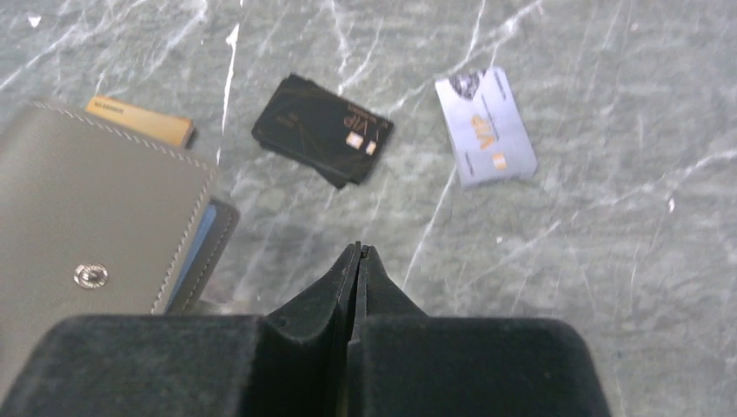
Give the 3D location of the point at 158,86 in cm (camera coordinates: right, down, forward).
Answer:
(-17.8, -9.9, 30.7)

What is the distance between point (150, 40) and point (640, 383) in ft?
1.49

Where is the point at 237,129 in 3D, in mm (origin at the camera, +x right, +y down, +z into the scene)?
(-108, -60, 296)

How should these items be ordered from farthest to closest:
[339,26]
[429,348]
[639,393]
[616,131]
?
[339,26] > [616,131] > [639,393] > [429,348]

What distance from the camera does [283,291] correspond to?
26.3 centimetres

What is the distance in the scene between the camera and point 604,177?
278 millimetres

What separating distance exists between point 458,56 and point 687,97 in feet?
0.60

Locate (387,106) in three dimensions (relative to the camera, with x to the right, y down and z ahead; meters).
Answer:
(0.009, -0.079, 0.298)

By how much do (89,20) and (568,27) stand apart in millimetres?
412

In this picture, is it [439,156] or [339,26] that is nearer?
[439,156]

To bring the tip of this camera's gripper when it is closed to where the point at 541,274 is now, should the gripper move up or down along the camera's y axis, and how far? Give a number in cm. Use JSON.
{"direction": "down", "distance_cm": 2.9}

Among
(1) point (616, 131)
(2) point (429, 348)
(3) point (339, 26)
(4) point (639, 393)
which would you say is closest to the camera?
(2) point (429, 348)

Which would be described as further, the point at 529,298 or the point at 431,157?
the point at 431,157

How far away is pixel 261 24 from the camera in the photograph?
32.1cm

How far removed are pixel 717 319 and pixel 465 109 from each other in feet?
0.73

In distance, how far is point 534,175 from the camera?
28.0 centimetres

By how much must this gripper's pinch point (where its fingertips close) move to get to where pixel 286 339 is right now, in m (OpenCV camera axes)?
(-0.004, -0.004, -0.108)

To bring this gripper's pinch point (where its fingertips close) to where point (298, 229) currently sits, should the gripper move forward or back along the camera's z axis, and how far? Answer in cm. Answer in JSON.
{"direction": "forward", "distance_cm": 12.5}

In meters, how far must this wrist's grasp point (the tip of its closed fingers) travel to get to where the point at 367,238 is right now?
0.12

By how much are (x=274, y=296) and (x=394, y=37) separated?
22.7cm

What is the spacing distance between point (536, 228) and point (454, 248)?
61 millimetres

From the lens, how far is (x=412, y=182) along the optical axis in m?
0.28

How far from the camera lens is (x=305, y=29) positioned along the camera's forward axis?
318mm

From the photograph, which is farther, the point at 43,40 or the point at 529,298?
the point at 43,40

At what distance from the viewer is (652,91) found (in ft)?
0.97

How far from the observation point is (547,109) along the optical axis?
0.29 metres

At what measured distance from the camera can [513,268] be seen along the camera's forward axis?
0.863 ft
